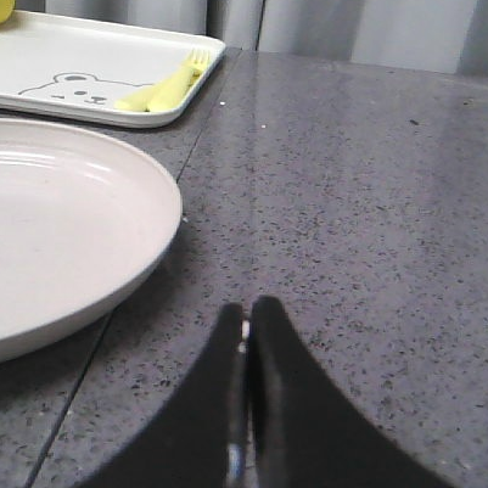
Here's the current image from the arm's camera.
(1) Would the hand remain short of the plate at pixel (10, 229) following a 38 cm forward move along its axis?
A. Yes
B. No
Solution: B
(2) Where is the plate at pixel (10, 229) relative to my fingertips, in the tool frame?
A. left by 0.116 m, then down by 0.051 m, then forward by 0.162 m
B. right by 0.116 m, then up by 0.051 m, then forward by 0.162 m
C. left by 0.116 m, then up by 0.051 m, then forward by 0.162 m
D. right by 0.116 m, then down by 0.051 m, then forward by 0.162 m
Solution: A
